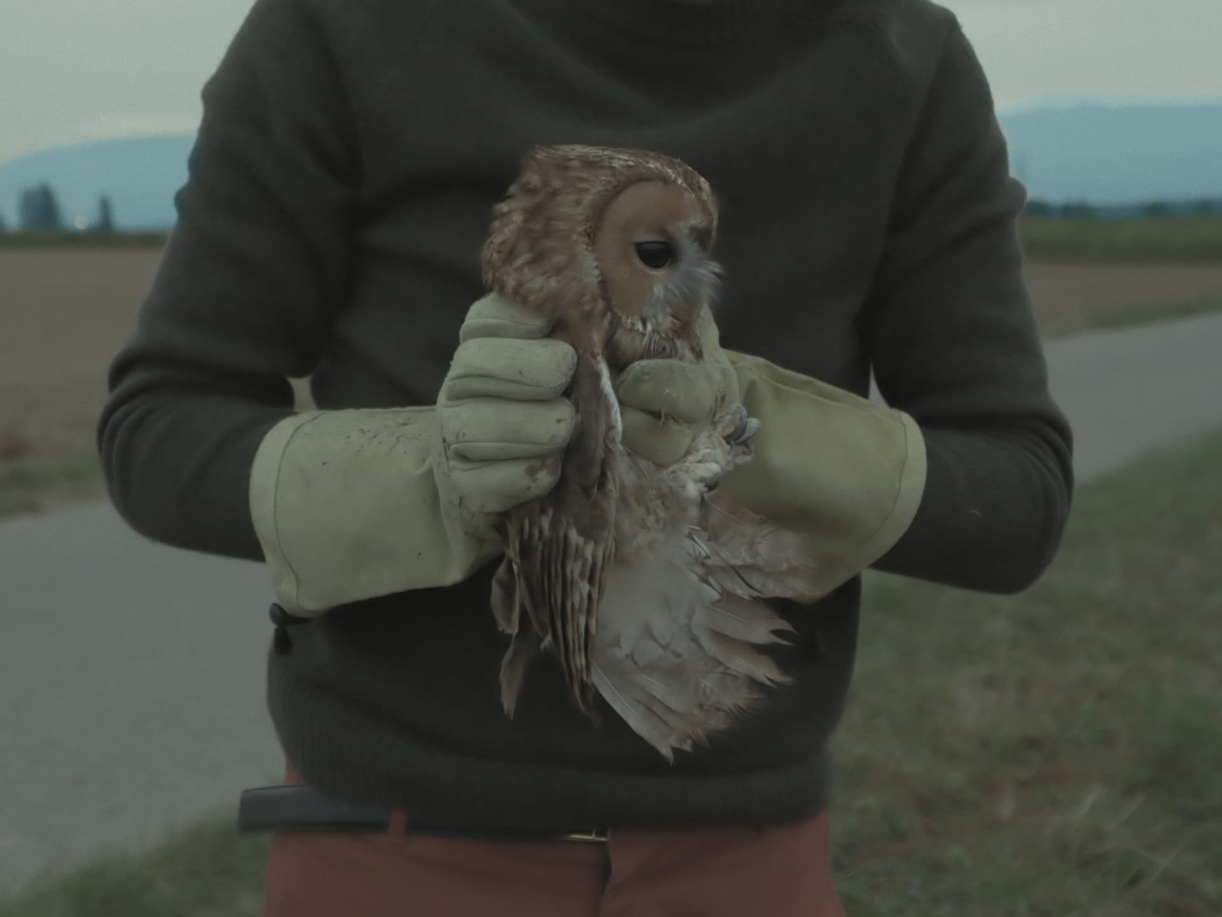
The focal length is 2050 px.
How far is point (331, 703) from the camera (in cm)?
141.3
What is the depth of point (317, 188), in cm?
135.8
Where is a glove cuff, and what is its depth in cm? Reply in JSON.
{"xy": [354, 510], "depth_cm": 126.6}
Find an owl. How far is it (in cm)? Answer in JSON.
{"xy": [613, 507], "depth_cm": 110.9}
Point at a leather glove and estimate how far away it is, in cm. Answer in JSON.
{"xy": [413, 471], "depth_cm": 125.5}
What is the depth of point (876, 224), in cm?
143.0
